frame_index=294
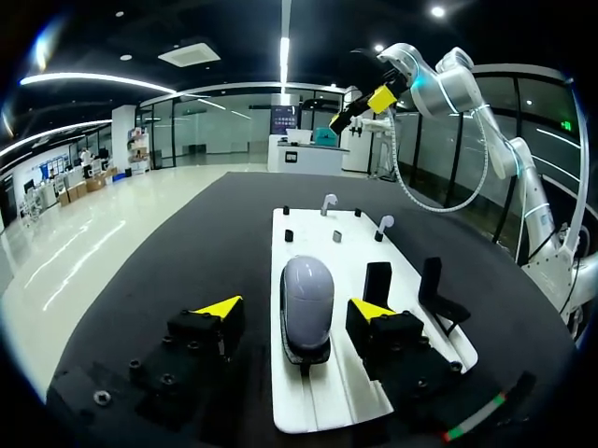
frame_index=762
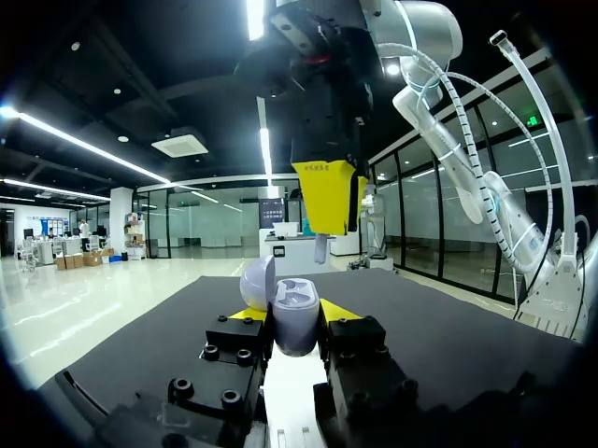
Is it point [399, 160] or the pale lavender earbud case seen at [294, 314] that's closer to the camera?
the pale lavender earbud case seen at [294, 314]
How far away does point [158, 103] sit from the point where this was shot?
194.6 cm
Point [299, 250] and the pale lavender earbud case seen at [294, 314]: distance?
250.0 cm
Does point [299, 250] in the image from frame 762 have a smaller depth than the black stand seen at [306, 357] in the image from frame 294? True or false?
false
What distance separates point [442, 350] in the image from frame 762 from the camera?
16.9 cm
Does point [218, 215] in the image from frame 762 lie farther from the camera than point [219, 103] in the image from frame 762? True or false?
true
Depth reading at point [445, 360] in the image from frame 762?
14.7 cm
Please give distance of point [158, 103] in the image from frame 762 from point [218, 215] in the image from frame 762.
324.2 cm
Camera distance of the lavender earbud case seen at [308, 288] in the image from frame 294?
8.4 cm
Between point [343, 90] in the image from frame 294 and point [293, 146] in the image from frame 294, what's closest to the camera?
point [293, 146] in the image from frame 294
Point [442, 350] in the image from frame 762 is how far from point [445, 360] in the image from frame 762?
2.4 cm
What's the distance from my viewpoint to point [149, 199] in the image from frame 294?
230.6 cm
